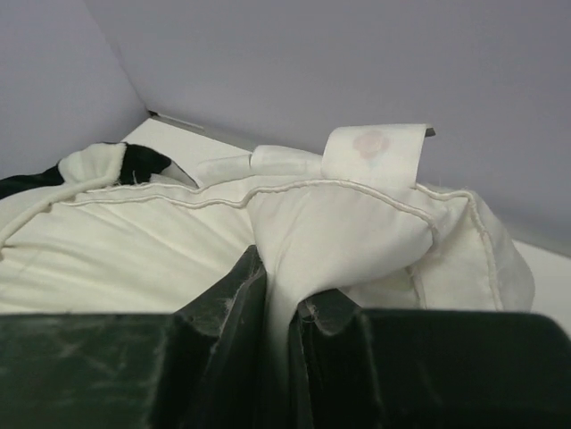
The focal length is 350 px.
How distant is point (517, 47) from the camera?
0.362 meters

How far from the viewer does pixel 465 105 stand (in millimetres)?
437

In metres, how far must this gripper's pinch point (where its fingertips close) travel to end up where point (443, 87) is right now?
0.393

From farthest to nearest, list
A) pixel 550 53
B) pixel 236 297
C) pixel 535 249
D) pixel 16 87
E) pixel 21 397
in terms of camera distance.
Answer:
pixel 16 87
pixel 535 249
pixel 550 53
pixel 236 297
pixel 21 397

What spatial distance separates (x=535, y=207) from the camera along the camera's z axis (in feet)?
1.590

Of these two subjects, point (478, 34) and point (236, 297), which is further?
point (478, 34)

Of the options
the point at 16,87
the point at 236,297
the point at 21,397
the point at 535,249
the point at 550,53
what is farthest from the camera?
the point at 16,87

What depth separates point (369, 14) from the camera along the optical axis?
16.63 inches

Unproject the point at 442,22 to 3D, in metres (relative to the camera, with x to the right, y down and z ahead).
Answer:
(0.177, -0.209, 0.384)

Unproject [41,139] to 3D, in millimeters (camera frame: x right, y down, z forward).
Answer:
(-525, -156, 753)

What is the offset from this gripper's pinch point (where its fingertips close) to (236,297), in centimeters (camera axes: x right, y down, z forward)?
(-0.9, 0.3, -6.1)

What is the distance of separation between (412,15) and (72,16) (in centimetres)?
69.3

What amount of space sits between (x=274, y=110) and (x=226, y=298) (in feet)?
1.958

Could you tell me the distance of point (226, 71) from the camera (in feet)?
2.121

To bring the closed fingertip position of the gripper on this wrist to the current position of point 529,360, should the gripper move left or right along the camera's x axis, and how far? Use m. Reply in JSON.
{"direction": "right", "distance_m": 0.025}

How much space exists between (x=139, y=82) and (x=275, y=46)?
466 mm

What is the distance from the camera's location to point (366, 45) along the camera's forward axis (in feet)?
1.489

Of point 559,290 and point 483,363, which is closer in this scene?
point 483,363

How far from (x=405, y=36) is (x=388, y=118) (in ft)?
0.406

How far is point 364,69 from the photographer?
1.579 ft

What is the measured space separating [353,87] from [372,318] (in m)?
0.523

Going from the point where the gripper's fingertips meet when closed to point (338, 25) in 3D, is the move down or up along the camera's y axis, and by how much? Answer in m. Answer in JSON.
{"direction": "up", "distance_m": 0.263}

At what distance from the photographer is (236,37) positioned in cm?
56.9

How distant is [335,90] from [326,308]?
503 mm

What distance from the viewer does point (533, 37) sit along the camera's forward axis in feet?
1.141

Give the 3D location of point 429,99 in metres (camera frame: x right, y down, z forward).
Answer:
(0.193, -0.148, 0.459)

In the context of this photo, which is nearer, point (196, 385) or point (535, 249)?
point (196, 385)
